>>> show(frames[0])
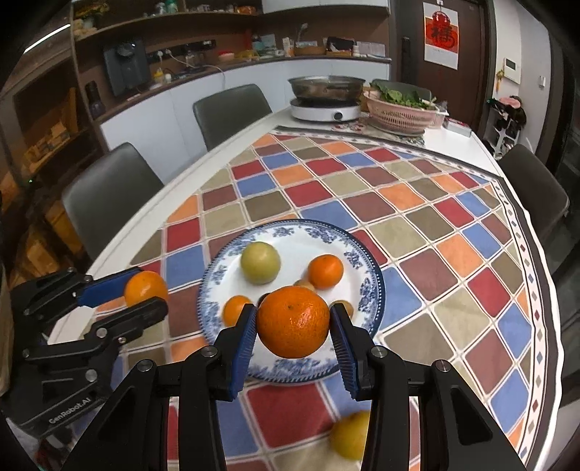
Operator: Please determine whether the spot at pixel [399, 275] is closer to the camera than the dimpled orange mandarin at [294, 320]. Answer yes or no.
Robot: no
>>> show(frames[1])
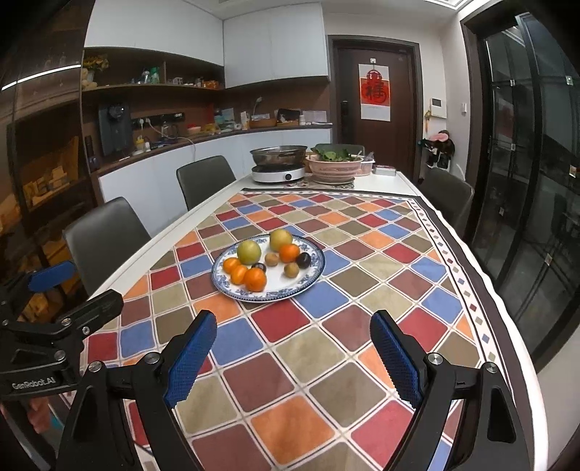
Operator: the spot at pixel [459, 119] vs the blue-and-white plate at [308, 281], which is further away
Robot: It would be the spot at pixel [459, 119].
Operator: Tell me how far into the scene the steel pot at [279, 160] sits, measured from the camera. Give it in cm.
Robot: It's 88.1 cm away.
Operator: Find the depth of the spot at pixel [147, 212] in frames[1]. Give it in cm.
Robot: 104.5 cm.
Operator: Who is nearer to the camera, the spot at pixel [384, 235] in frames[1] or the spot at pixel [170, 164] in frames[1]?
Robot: Pretty sure it's the spot at pixel [384, 235] in frames[1].
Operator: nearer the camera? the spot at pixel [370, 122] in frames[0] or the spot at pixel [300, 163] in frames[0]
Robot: The spot at pixel [300, 163] in frames[0] sits closer.
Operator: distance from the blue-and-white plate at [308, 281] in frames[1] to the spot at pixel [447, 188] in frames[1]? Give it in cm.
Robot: Best guess: 71.9 cm.
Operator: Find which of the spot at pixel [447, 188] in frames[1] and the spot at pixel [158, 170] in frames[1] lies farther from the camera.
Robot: I think the spot at pixel [158, 170] in frames[1].
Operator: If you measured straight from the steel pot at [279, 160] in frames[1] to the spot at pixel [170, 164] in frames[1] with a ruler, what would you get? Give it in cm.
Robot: Straight line: 77.6 cm.
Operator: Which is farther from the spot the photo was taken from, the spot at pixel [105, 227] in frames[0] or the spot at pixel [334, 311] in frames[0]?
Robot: It would be the spot at pixel [105, 227] in frames[0].
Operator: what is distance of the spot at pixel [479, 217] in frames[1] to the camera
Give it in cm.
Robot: Roughly 145.1 cm.
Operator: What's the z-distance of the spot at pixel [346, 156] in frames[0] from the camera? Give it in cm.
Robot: 47.3 cm, roughly.
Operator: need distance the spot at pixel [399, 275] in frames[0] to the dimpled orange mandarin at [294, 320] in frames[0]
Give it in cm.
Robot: I get 20.5 cm.
